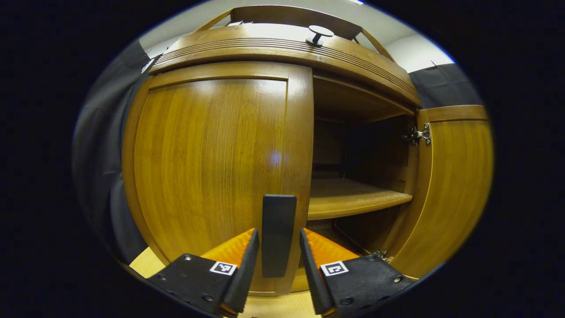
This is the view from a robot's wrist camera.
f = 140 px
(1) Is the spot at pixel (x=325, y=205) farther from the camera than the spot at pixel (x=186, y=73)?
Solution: yes
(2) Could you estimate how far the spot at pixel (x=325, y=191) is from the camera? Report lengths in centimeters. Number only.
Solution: 31
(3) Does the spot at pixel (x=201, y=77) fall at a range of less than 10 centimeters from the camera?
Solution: no
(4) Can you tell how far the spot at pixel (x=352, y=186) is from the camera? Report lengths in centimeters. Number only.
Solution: 36
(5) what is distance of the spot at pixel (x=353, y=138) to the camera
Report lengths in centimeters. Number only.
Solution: 47
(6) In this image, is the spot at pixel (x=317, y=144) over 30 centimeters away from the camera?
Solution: yes
